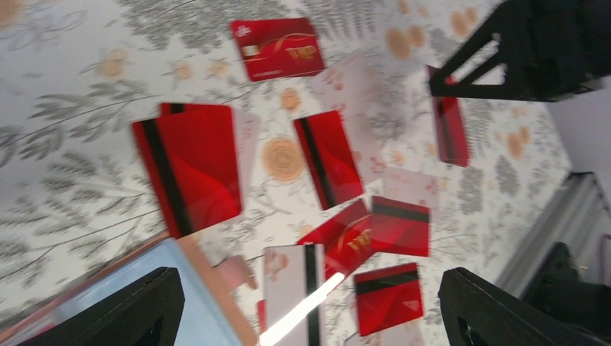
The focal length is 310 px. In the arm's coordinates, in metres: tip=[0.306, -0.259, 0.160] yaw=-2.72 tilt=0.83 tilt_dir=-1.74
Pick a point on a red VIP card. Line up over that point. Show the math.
Red VIP card: pixel (279, 48)
Going straight down, the gripper lands at: (205, 261)
Offset right in the image ~ 0.053 m
Offset up in the image ~ 0.183 m
Image right, in the arm's axes = (cos(yaw), sin(yaw)) = (cos(-2.72), sin(-2.72)) = (-0.912, -0.409)
Image up, in the arm's axes = (-sin(yaw), cos(yaw)) = (0.409, -0.912)
Move = offset right * image right + offset up * image up = 0.053 * (-0.912, -0.409) + 0.183 * (0.409, -0.912) = (0.027, -0.189) m
Target = tip + move = (0.306, -0.259) + (0.027, -0.189) = (0.333, -0.448) m
Length of the move = sqrt(0.027**2 + (-0.189)**2) = 0.191 m
Lined up already (within 0.02 m)? 0.191 >= 0.02, so no
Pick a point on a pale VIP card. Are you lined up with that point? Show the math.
Pale VIP card: pixel (293, 269)
Going straight down, the gripper lands at: (205, 261)
Offset right in the image ~ 0.072 m
Offset up in the image ~ -0.009 m
Image right, in the arm's axes = (cos(yaw), sin(yaw)) = (cos(-2.72), sin(-2.72)) = (-0.912, -0.409)
Image up, in the arm's axes = (-sin(yaw), cos(yaw)) = (0.409, -0.912)
Move = offset right * image right + offset up * image up = 0.072 * (-0.912, -0.409) + (-0.009) * (0.409, -0.912) = (-0.069, -0.021) m
Target = tip + move = (0.306, -0.259) + (-0.069, -0.021) = (0.237, -0.280) m
Length of the move = sqrt((-0.069)**2 + (-0.021)**2) = 0.072 m
Lined up (within 0.02 m)? 0.072 >= 0.02, so no
